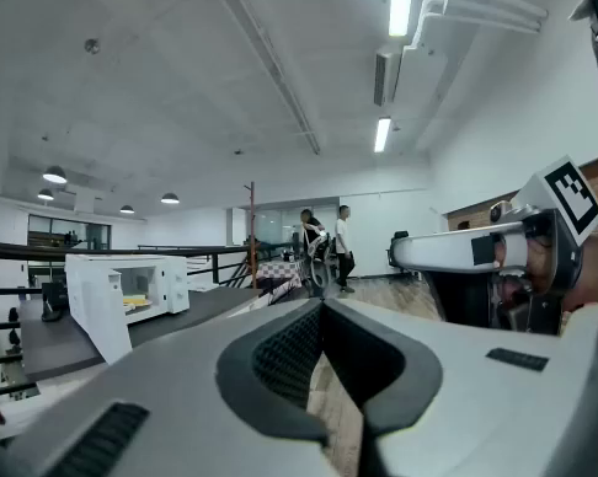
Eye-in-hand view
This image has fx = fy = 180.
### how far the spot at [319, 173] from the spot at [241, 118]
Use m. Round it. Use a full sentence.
distance from the spot at [319, 173] to the spot at [241, 118] is roughly 2.4 m

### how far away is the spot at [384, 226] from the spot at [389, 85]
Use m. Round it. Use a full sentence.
Measured point to point, the spot at [389, 85] and the spot at [384, 226] are 3.3 m apart.

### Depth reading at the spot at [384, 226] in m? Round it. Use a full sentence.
In camera coordinates, the spot at [384, 226] has a depth of 4.4 m.

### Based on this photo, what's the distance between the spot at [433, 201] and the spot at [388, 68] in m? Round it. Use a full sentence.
A straight line from the spot at [433, 201] to the spot at [388, 68] would be 3.7 m long.

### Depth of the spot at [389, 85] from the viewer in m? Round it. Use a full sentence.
The distance from the camera to the spot at [389, 85] is 1.7 m.

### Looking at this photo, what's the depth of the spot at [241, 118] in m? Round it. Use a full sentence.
The spot at [241, 118] appears at a camera distance of 3.3 m.

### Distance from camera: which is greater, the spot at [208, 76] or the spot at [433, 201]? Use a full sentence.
Comparing the spot at [433, 201] and the spot at [208, 76], the more distant object is the spot at [433, 201].

